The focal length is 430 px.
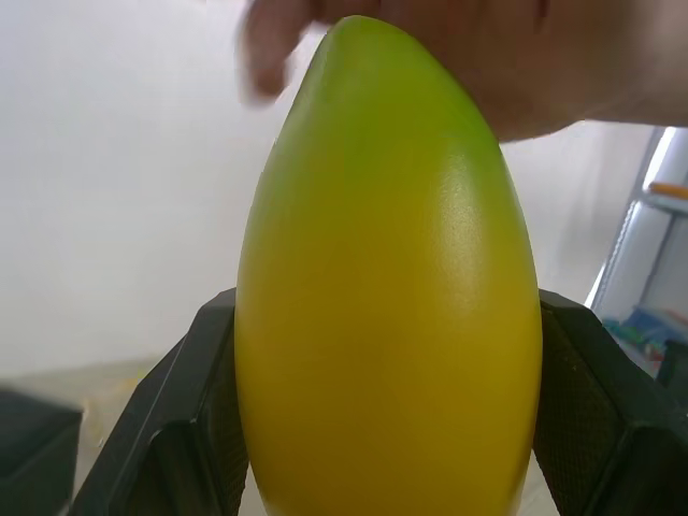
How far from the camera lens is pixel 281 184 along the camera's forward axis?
6.7cm

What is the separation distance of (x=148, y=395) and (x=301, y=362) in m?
0.02

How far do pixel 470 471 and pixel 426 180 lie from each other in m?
0.04

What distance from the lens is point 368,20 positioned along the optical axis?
0.249ft

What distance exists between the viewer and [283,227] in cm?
6.4

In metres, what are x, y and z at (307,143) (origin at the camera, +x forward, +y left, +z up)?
(0.067, 0.006, 0.019)

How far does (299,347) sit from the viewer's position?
2.39 inches

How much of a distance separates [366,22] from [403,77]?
16 millimetres

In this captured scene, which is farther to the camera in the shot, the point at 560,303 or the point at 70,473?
the point at 70,473

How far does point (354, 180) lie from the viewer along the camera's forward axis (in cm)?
6.2

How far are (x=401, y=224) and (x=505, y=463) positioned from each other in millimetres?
39

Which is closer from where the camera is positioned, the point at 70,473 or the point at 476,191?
the point at 476,191

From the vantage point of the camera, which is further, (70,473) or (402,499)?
(70,473)

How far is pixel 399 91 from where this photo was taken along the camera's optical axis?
6.7 cm

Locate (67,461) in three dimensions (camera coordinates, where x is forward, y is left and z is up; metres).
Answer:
(0.306, 0.203, -0.148)

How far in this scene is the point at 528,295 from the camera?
0.220 feet

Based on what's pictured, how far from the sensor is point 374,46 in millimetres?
72

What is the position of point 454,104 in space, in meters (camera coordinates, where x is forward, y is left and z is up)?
(0.070, -0.018, 0.026)

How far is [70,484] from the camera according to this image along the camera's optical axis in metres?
0.32

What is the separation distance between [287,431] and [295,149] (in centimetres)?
4.3
